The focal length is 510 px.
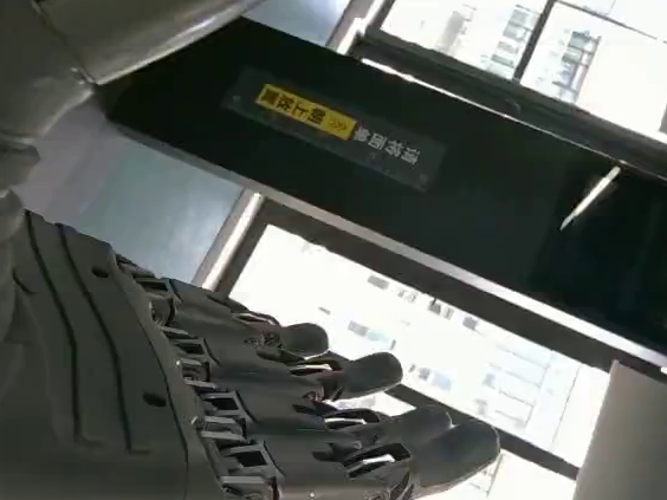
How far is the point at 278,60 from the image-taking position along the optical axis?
0.496 m

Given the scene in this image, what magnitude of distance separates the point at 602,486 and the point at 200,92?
2.478 m

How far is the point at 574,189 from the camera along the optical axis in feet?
1.427

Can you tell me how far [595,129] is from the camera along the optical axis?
281.4 cm

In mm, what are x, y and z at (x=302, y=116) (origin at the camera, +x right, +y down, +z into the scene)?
(-28, -123, 478)

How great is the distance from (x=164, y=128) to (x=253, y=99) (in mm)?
86

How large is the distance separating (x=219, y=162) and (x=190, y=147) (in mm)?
32

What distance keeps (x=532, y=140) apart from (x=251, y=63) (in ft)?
0.899

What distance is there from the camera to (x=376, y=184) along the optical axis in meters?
0.453

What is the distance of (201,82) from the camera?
498mm

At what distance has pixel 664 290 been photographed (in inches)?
16.00

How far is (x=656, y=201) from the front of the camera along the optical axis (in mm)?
425

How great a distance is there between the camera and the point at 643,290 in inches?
16.07

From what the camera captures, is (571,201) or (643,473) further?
(643,473)

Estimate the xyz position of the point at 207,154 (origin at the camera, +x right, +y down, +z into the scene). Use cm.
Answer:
(-11.4, -8.7, 47.8)

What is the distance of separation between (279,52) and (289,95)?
48 mm

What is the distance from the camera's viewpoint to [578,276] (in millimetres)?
417

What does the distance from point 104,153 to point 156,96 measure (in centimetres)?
8.2

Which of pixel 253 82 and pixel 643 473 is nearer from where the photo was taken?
pixel 253 82

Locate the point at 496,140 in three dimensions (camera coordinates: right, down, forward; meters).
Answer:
(0.148, -0.100, 0.454)
